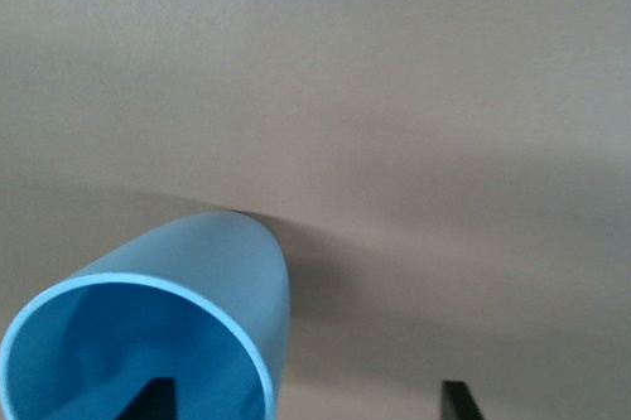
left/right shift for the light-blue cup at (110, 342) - 0.079 meters to the left.
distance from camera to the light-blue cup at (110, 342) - 0.187 meters.
